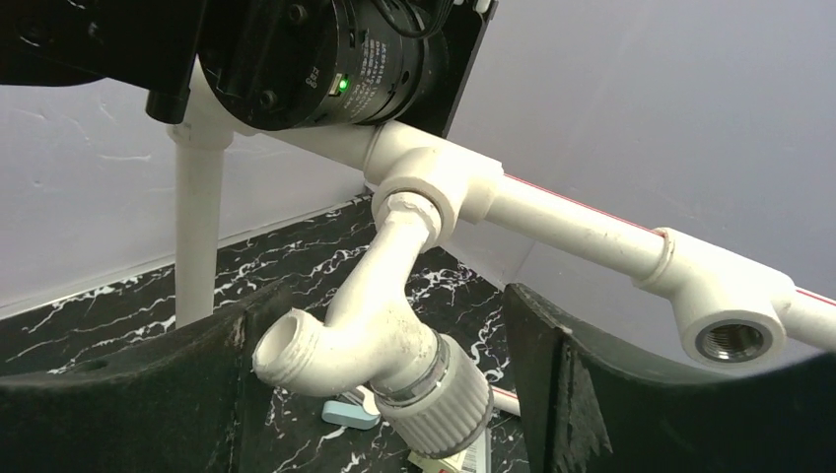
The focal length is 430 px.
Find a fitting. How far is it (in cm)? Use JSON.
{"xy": [730, 295], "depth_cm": 18.2}
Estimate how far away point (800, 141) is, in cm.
50.5
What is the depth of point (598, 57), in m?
0.605
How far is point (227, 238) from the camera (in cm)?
68.9
